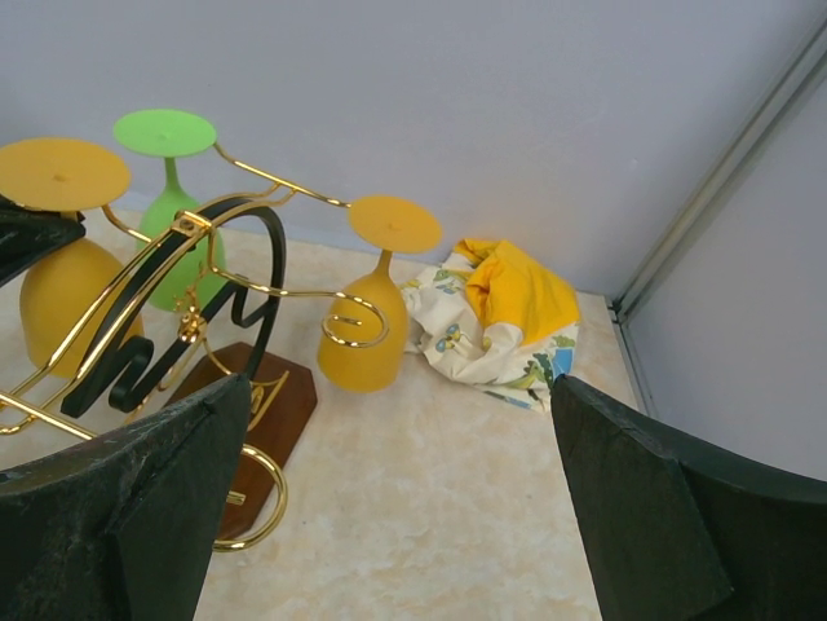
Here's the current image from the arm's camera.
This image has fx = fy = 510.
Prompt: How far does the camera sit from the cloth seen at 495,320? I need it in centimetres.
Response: 59 centimetres

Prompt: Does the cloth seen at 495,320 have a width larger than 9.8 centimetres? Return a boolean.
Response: True

